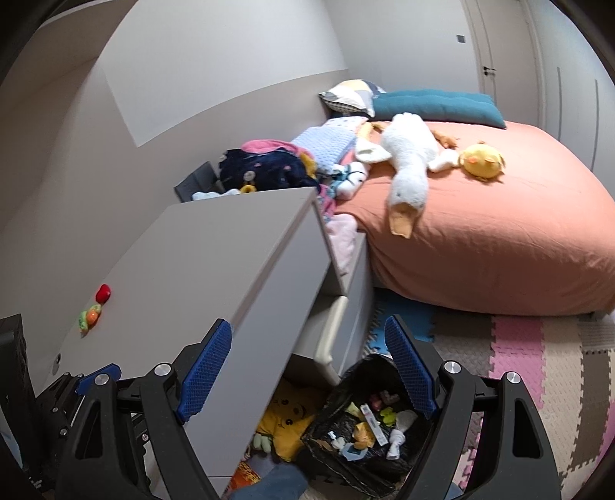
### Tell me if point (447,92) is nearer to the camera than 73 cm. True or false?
false

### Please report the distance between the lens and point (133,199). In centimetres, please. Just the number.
51.1

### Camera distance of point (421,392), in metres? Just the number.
0.069

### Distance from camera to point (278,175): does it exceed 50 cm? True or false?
true

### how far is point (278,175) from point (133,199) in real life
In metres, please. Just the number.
0.425

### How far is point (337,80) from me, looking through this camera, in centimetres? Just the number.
175.3

